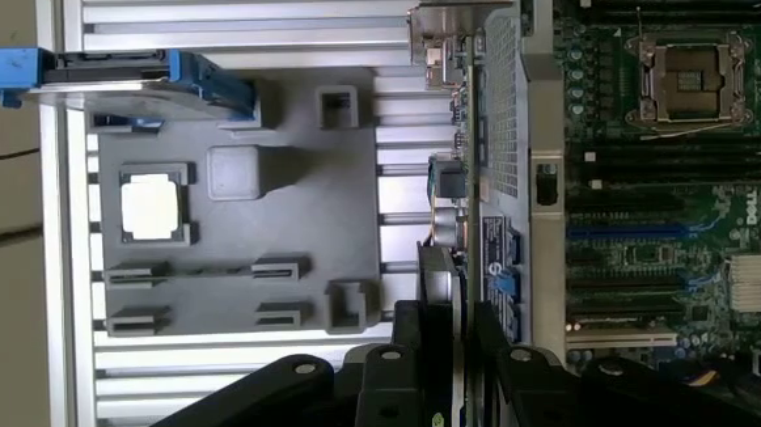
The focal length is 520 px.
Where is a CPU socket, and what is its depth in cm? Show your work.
Pixel: (690, 75)
Opposite edges: (639, 83), (744, 81)
Size in pixels = √((744 − 639)² + (83 − 81)²) = 105 px
True size ≈ 8.4 cm
Distance = focal length × true size / size in pixels = 520 × 8.4 / 105 = 41.6 cm
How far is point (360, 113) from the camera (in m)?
0.410
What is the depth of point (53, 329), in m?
0.411
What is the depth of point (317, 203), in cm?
40.9
